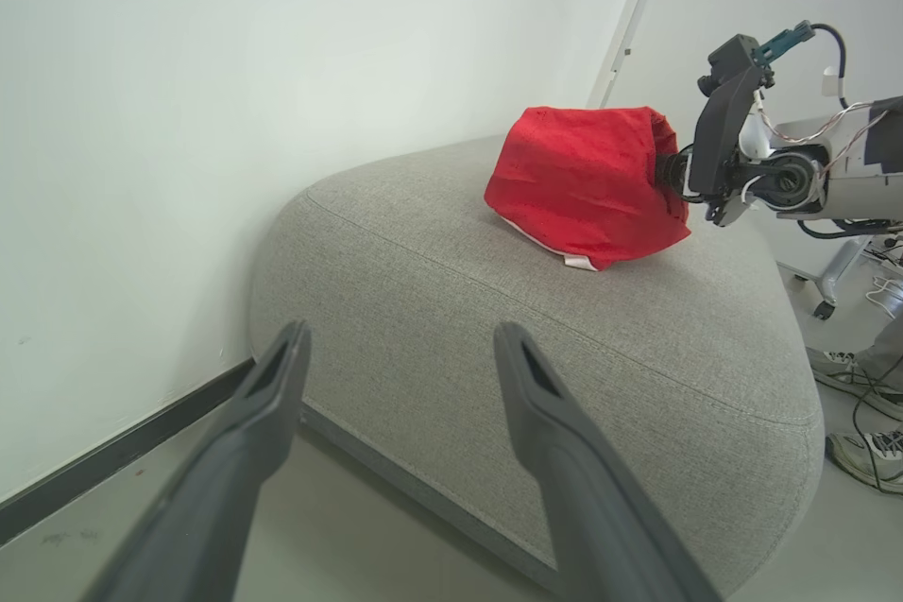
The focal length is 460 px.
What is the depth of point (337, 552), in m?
0.516
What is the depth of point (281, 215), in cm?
49.1
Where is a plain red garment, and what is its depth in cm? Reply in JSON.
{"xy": [573, 192], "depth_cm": 37.9}
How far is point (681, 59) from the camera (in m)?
1.317
